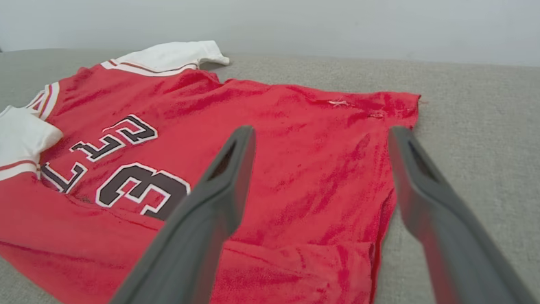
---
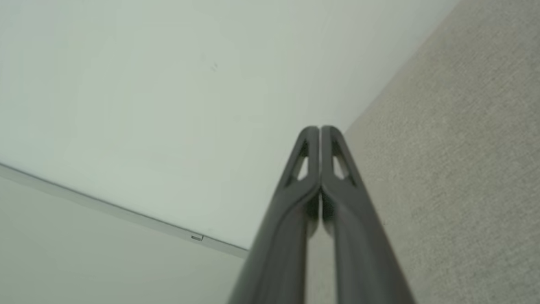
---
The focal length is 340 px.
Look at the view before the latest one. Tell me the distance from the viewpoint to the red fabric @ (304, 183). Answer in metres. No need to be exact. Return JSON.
{"estimate_m": 0.25}
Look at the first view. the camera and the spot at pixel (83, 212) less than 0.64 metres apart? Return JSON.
{"estimate": true}
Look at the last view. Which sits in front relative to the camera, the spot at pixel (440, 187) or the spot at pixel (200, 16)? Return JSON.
{"estimate": "spot at pixel (440, 187)"}
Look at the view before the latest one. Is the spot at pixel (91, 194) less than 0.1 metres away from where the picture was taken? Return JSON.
{"estimate": false}
